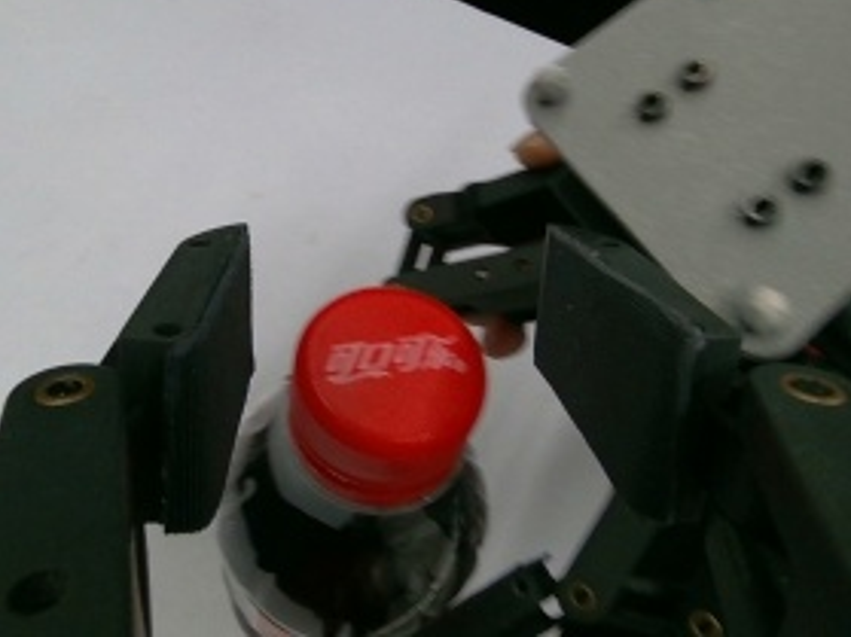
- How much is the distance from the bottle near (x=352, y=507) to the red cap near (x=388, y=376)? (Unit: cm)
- Between the bottle near (x=352, y=507) and the red cap near (x=388, y=376), the distance is 2.8 cm.
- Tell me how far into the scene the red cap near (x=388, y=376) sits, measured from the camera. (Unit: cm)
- From where the picture was taken, the red cap near (x=388, y=376) is about 10.8 cm away.
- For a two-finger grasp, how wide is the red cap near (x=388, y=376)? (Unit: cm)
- Side to side, the width of the red cap near (x=388, y=376) is about 3.1 cm.
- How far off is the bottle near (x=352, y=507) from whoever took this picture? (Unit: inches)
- Along the camera's viewing axis, the bottle near (x=352, y=507) is 4.7 in out.
